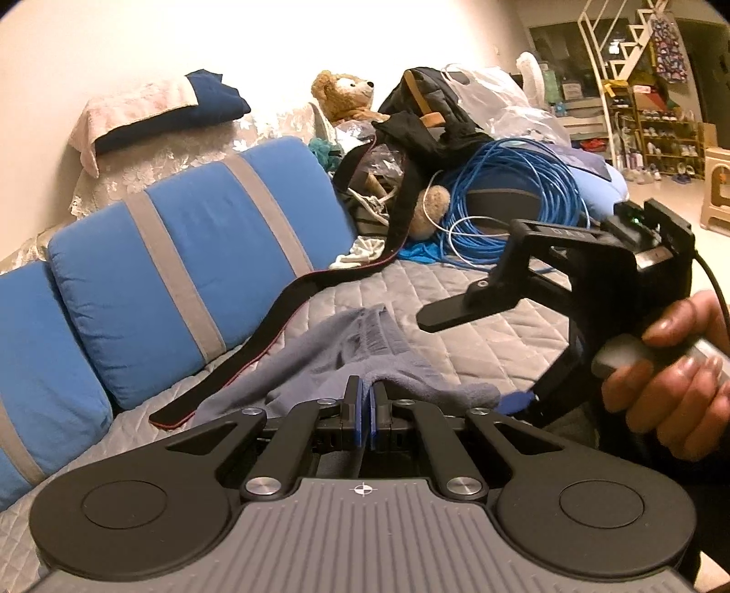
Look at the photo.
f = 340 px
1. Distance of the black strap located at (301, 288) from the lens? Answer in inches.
23.6 inches.
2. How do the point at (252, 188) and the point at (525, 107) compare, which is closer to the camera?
The point at (252, 188).
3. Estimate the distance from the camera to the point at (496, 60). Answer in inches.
85.1 inches.
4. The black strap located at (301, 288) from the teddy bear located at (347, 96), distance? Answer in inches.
31.8 inches.
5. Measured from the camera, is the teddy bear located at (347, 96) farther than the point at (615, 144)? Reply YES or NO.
NO.
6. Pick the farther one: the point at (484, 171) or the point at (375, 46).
The point at (375, 46).
